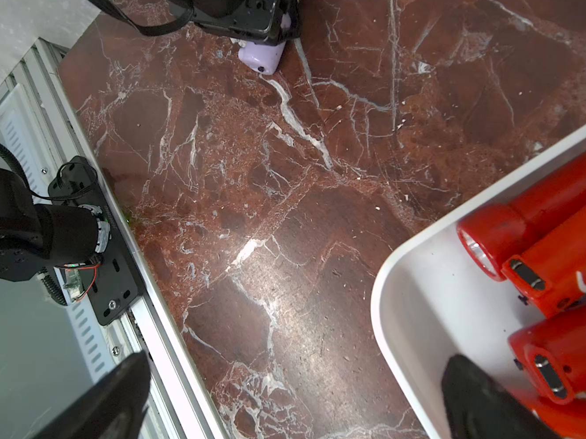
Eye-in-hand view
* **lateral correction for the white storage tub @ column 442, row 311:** right
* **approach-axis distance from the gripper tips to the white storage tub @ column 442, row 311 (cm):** 11.4
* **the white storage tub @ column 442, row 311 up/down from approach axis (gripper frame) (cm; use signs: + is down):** 9.5
